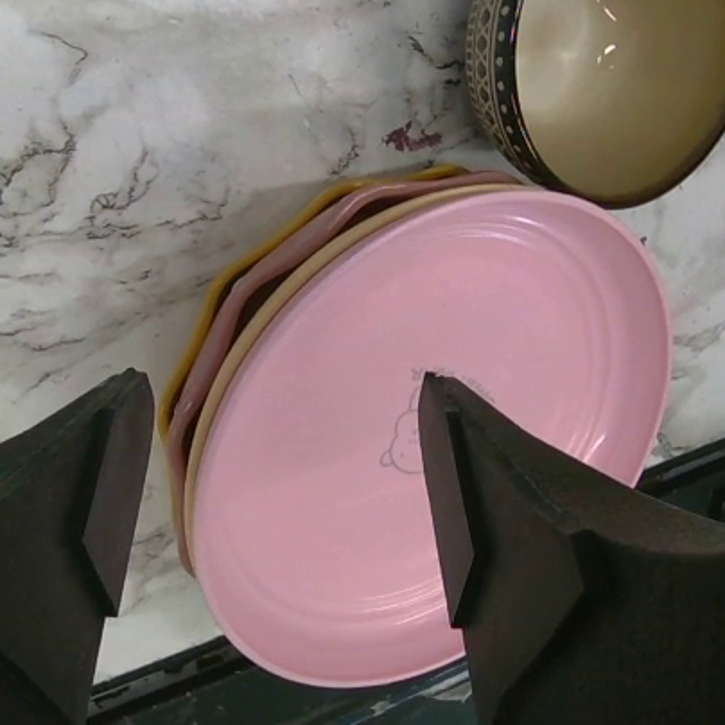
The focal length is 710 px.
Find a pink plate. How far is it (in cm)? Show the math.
Position in the image: (523, 295)
Opposite edges: (223, 628), (625, 230)
Apparent span = √((625 - 223)² + (628 - 230)²) = 566 px
Actual span ≈ 18.9 cm
Distance from the camera = focal length · actual span / apparent span = 710 · 18.9 / 566 = 23.7 cm
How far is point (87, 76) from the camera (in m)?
0.223
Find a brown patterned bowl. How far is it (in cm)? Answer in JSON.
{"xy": [611, 33], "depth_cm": 28.0}
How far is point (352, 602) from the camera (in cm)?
27.9
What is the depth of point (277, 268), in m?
0.217
